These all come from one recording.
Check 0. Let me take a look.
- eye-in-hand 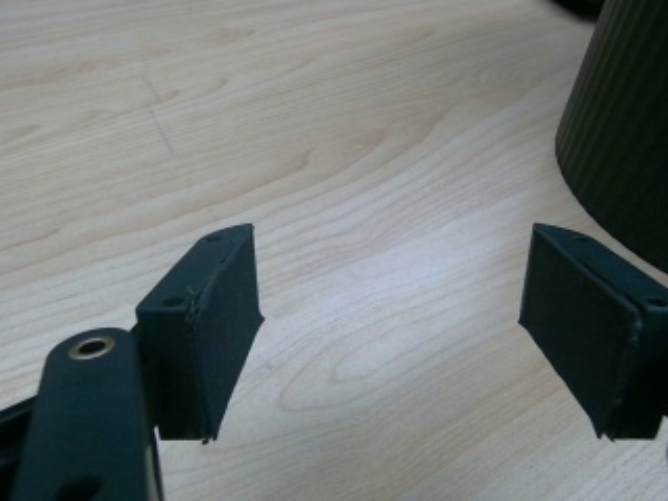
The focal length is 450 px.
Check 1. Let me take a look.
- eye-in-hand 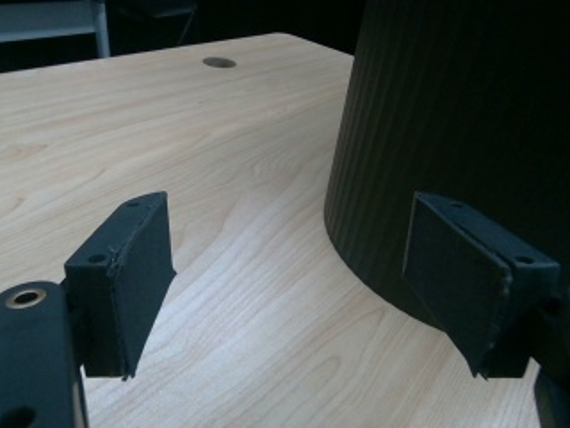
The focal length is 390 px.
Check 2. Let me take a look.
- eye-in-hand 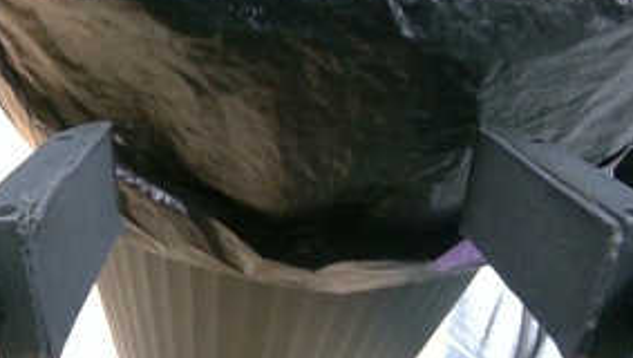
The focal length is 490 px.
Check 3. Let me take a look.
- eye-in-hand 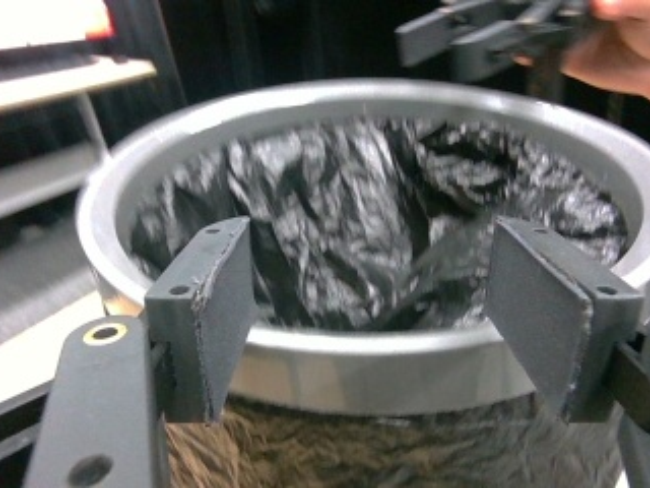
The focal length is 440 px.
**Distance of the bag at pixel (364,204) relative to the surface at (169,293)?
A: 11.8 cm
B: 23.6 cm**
B

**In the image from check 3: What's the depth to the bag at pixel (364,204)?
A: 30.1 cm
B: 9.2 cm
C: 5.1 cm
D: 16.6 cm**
A

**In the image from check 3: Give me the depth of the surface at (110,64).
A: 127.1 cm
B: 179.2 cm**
B

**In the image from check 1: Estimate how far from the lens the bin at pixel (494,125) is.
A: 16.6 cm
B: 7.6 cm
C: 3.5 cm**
A

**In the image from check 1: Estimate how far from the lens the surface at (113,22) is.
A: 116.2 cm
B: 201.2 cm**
B

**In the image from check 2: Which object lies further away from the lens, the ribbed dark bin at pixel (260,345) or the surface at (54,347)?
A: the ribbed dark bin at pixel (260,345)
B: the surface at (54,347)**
A

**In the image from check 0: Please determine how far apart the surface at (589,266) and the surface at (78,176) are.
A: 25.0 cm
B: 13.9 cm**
A

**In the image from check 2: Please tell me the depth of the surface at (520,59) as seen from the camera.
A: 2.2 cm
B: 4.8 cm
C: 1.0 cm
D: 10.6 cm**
D

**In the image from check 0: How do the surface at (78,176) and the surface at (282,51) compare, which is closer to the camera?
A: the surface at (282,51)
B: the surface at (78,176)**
B

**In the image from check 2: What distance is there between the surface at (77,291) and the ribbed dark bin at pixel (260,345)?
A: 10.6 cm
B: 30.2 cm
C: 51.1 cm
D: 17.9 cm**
A

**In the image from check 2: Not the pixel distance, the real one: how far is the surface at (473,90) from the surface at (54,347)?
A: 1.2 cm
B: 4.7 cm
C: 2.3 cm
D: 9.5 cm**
D

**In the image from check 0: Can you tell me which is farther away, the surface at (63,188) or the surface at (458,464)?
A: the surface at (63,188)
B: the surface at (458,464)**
A

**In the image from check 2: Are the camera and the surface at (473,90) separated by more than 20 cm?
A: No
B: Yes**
A

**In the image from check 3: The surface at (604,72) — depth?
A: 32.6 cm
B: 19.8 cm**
A

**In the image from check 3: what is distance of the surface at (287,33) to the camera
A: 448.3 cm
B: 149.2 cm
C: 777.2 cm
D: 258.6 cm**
B

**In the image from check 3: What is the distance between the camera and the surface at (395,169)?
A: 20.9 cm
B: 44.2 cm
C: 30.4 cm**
C

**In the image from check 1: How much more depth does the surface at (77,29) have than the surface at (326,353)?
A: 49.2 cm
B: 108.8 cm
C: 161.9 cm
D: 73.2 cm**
C

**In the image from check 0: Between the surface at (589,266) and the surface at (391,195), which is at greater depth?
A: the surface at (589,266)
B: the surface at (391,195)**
B

